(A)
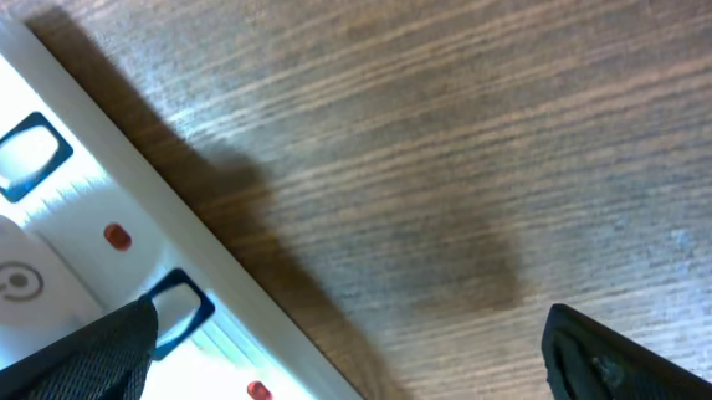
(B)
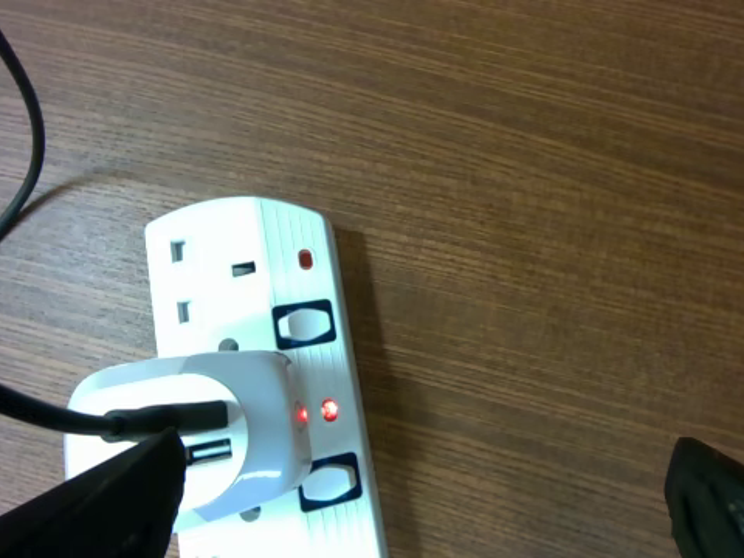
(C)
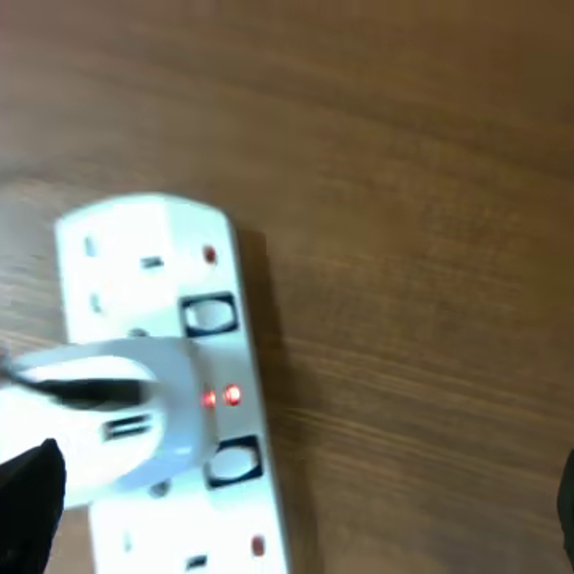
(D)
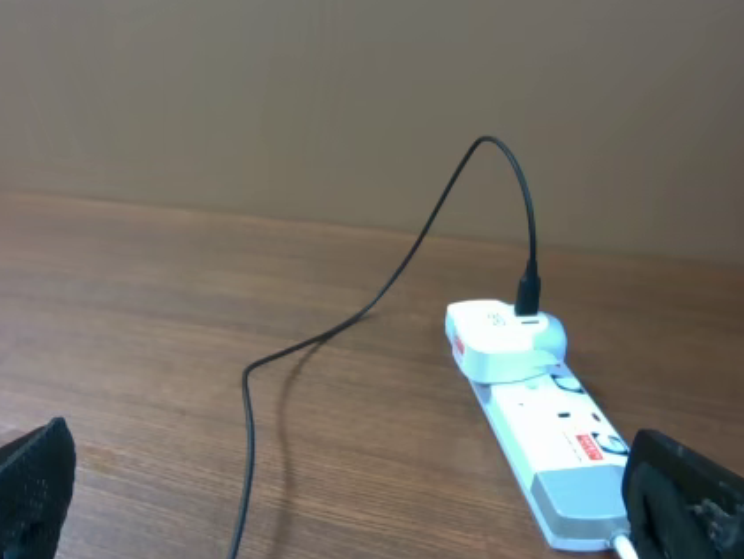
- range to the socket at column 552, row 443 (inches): 13
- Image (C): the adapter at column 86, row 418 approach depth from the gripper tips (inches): 2
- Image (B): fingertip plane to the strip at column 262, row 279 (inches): 4
